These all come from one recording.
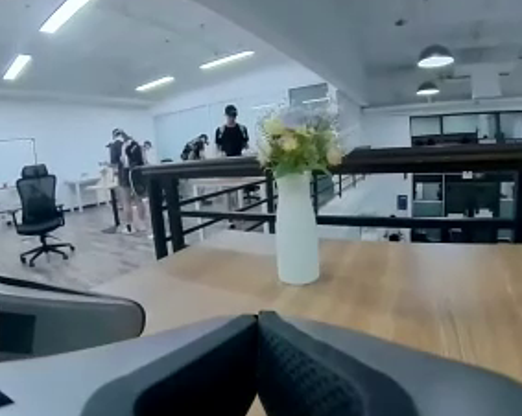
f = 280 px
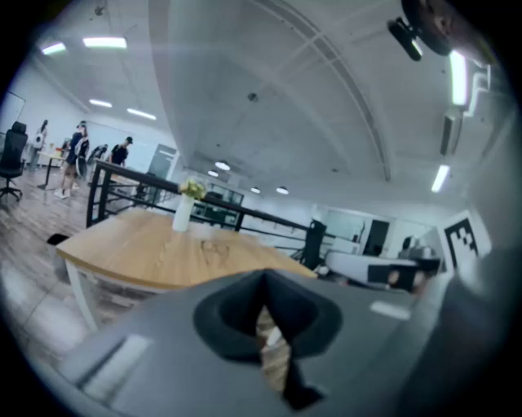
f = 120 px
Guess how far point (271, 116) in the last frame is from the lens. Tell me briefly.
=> Around 2.87 metres.
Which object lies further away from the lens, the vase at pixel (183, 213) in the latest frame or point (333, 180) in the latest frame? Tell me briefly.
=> Probably point (333, 180) in the latest frame.
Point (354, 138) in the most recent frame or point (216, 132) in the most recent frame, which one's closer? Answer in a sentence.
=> Point (354, 138) in the most recent frame is closer.
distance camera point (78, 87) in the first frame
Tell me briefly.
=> Roughly 4.86 metres from the viewpoint.
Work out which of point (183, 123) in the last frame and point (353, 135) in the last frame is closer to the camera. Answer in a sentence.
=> The nearer one is point (183, 123) in the last frame.
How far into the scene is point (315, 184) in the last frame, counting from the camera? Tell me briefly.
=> Depth: 5.20 metres.
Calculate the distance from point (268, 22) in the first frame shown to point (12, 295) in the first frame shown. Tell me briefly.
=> Just about 2.68 metres.
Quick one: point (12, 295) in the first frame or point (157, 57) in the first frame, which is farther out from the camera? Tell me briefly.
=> point (157, 57) in the first frame
